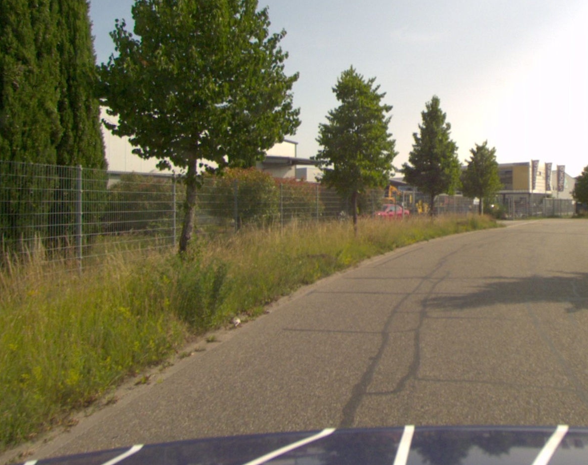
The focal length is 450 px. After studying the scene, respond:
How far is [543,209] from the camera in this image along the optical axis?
137ft

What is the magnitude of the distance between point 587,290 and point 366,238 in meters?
6.99

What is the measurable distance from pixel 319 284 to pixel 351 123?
6.32 metres

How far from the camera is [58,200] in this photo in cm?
1003

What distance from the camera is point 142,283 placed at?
6.07 metres

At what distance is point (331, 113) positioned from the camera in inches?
559

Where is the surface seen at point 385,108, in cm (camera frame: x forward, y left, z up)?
(1419, -303, 399)

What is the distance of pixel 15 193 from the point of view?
892cm

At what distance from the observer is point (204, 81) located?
21.6 ft

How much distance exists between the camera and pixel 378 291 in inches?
328

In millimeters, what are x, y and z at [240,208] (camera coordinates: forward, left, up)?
(14959, 1434, 774)

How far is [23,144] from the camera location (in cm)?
894

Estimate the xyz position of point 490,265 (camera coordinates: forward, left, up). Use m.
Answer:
(10.42, -4.86, -0.85)

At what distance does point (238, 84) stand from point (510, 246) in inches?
457

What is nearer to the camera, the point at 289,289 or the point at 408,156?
the point at 289,289

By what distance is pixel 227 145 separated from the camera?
723 cm

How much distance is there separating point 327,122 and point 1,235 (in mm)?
8385

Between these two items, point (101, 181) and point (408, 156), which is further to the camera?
point (408, 156)

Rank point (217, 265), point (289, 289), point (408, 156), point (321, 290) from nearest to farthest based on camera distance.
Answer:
1. point (217, 265)
2. point (289, 289)
3. point (321, 290)
4. point (408, 156)

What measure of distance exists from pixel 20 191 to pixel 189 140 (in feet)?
12.0

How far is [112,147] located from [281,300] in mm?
3346

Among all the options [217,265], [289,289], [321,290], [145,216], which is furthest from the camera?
[145,216]

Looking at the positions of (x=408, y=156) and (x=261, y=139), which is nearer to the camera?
(x=261, y=139)
